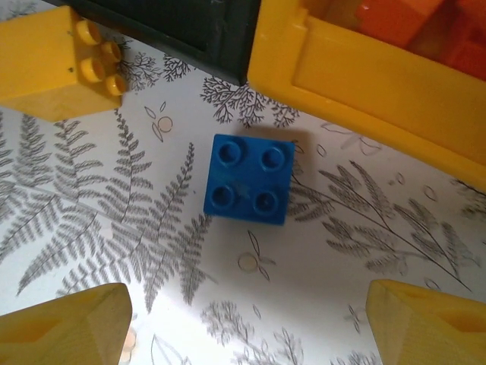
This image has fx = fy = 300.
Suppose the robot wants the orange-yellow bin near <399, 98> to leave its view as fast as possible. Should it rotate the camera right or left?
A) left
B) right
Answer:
A)
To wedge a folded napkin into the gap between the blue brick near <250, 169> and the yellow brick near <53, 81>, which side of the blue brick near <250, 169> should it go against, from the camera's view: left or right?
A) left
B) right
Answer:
A)
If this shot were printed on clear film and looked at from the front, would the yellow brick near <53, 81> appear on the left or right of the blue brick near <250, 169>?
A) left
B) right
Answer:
A)
